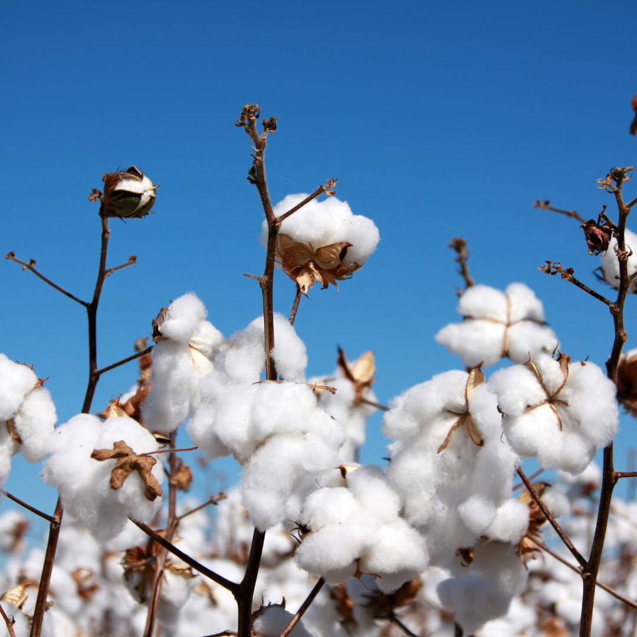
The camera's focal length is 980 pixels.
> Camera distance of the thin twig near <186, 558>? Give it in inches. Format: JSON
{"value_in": 23.0}
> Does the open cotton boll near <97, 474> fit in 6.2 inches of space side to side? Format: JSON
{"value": true}
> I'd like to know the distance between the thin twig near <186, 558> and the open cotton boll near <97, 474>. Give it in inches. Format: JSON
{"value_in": 2.9}
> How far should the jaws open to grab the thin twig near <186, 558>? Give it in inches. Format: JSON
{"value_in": 0.2}
